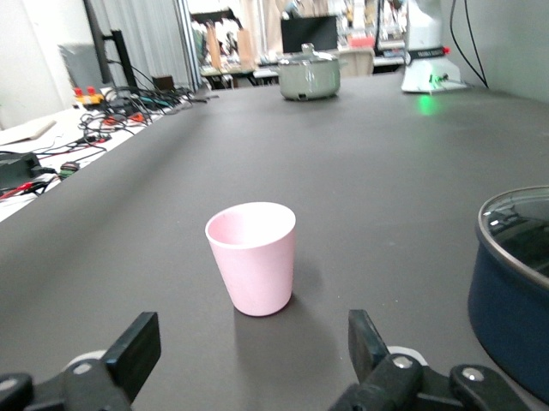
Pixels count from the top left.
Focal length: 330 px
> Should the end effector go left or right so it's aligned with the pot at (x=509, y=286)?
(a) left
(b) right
b
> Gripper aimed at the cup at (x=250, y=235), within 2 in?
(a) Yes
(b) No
a
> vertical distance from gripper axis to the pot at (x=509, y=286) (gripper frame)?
up by 0.4 in
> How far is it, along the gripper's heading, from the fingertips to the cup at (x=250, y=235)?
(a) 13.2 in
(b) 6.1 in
b
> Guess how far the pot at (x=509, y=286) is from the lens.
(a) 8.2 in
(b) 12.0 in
a
